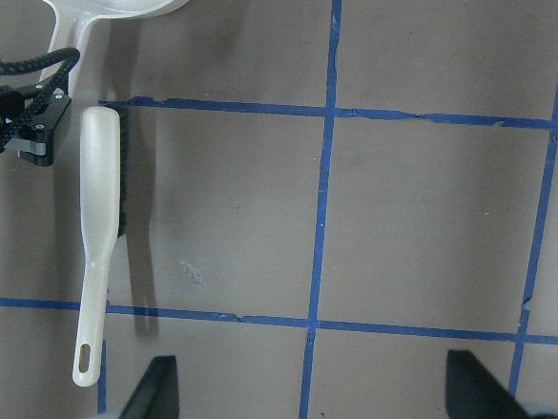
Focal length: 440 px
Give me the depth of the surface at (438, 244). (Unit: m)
0.493 m.
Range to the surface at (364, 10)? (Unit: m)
0.452 m.
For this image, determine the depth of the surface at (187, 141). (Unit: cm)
48.1 cm.
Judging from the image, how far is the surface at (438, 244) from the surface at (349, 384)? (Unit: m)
0.194 m.
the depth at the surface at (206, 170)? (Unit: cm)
48.6 cm.
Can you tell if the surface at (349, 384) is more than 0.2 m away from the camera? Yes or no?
Yes.
